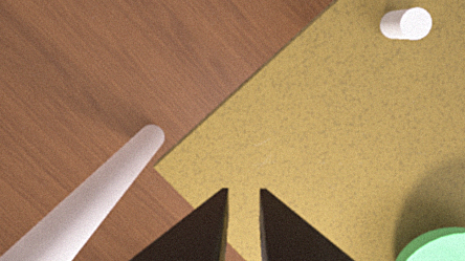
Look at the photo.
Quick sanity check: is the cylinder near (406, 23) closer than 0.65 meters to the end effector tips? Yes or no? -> Yes
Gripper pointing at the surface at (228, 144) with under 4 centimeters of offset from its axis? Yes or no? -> No
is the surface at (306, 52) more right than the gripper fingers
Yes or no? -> Yes
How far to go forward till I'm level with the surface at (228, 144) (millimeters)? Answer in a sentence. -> Moving straight along its axis, the tool tip reaches the level of the surface at (228, 144) after 338 millimeters.
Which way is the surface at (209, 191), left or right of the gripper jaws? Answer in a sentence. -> Aligning the TCP with the surface at (209, 191) requires a shift to the left.
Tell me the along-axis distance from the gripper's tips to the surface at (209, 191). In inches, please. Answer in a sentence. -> The fingertips would draw level with the surface at (209, 191) after a forward move of 13.3 inches.
